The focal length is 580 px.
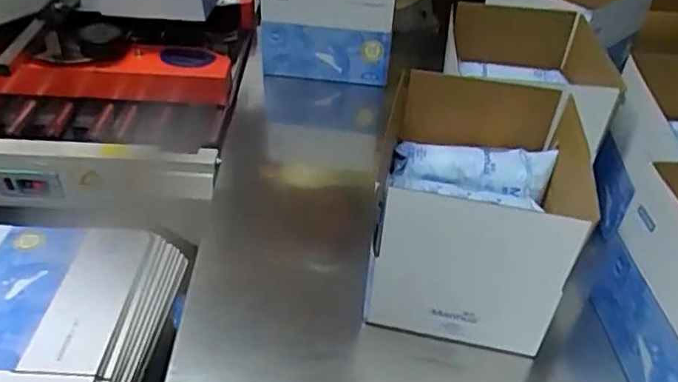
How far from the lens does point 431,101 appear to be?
73.7 centimetres

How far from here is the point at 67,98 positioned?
100.3cm

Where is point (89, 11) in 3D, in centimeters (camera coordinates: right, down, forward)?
(-40.6, -29.2, 94.4)

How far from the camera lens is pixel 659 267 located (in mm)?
589

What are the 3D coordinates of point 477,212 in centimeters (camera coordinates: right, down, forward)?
(13.1, 2.1, 55.5)

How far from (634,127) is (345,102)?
1.789 ft

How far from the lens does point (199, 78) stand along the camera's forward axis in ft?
3.21

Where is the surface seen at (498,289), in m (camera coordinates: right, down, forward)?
(0.166, 0.102, 0.610)

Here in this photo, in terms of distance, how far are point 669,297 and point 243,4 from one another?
90.7 centimetres

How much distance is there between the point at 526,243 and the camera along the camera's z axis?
56.1cm

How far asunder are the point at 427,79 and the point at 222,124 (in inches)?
18.83

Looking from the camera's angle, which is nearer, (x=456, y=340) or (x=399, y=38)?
(x=456, y=340)

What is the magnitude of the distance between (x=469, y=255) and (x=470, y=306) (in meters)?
0.07

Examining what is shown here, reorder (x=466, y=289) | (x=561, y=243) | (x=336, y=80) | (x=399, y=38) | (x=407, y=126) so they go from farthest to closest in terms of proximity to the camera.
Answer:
(x=399, y=38) → (x=336, y=80) → (x=407, y=126) → (x=466, y=289) → (x=561, y=243)

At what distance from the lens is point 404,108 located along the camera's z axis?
743 millimetres

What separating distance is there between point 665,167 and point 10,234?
2.713 ft

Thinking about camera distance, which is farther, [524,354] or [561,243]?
[524,354]

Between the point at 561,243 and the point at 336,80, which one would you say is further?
the point at 336,80

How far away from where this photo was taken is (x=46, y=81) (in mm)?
964

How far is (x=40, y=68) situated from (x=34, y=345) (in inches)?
18.99

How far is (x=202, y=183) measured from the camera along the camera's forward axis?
945mm

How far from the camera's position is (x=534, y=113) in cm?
73.9

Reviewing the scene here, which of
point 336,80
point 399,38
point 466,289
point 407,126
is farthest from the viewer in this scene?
point 399,38
